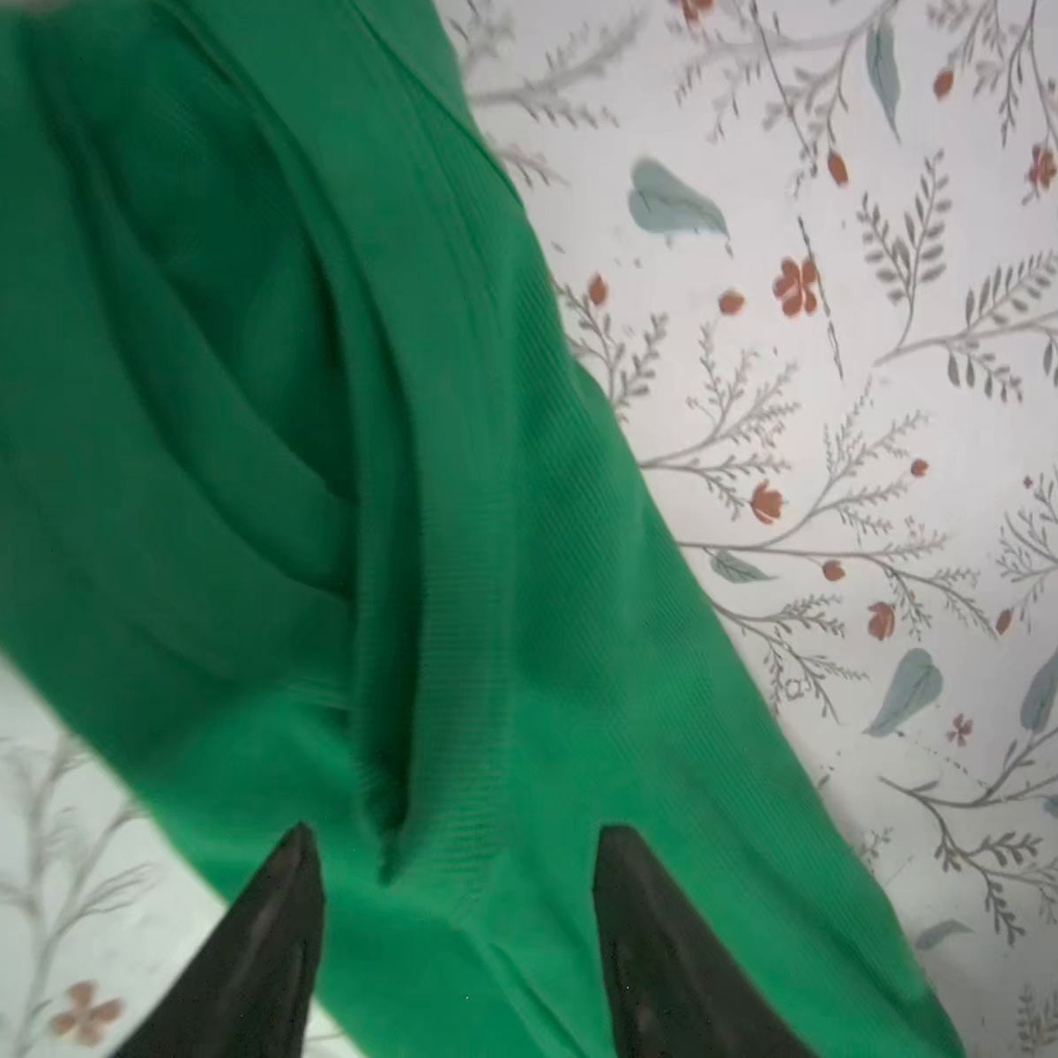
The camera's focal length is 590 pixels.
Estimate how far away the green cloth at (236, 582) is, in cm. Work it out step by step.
True span ≈ 14.3 cm
Opposite edges: (35, 685), (601, 397)
Apparent span = √((601 − 35)² + (685 − 397)²) = 635 px
Depth = focal length × true span / apparent span = 590 × 14.3 / 635 = 13.3 cm
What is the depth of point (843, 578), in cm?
18.2
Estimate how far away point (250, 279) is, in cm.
12.7
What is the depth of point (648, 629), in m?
0.16
